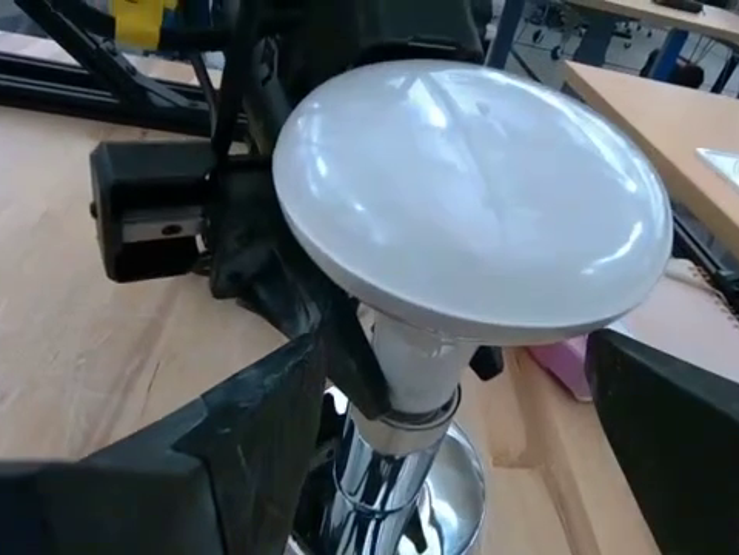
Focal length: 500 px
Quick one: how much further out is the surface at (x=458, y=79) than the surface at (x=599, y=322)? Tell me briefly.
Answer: Just about 1.5 inches.
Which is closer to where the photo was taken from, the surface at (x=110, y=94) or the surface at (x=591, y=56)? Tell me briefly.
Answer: Looks like the surface at (x=110, y=94).
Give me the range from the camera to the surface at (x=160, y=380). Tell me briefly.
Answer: 10.3 inches, roughly.
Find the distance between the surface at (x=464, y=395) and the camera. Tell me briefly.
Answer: Maybe 11.2 inches.
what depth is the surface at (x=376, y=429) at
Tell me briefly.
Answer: Roughly 6.3 inches.
